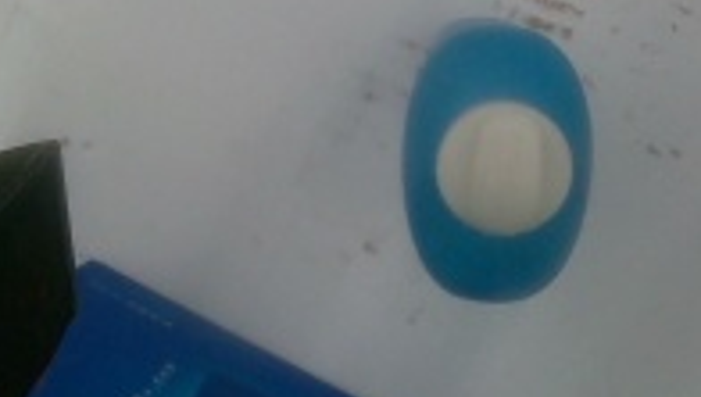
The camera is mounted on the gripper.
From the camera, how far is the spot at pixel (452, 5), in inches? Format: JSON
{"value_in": 14.7}

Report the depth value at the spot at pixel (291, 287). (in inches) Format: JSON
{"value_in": 16.2}

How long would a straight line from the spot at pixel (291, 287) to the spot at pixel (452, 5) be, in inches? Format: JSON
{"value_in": 6.6}

